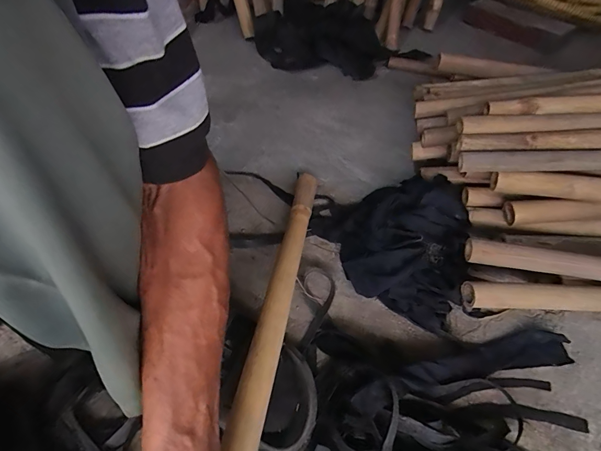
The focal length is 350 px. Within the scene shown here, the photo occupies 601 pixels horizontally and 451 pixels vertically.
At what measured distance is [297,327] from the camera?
19.19 inches

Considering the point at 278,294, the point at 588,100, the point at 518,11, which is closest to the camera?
the point at 278,294

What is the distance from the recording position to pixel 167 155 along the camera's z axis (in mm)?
285

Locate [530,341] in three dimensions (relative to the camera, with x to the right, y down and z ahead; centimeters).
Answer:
(31.6, 16.0, 47.2)

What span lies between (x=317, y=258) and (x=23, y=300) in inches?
15.99

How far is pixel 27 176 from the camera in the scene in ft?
0.449

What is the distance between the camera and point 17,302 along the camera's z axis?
0.629 ft

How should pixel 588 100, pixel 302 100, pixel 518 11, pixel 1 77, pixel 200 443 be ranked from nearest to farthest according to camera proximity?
pixel 1 77
pixel 200 443
pixel 588 100
pixel 302 100
pixel 518 11

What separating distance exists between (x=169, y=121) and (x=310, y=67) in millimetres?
845

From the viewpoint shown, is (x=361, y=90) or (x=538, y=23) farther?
(x=538, y=23)

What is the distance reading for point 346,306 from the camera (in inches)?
19.93

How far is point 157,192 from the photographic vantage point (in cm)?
27.5

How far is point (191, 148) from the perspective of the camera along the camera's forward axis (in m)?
0.285

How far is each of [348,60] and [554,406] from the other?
95.2cm

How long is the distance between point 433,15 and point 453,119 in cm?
77.7

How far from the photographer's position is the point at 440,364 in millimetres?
430

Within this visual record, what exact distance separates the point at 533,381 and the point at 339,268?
11.54 inches

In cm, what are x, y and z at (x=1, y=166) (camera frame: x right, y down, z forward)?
(-10.8, -2.1, 13.0)

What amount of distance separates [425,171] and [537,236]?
0.651 feet

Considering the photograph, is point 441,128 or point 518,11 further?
point 518,11

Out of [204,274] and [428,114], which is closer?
[204,274]

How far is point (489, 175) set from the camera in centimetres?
53.4

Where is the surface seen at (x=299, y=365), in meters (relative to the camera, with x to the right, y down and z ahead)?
(0.000, 0.170, 0.426)
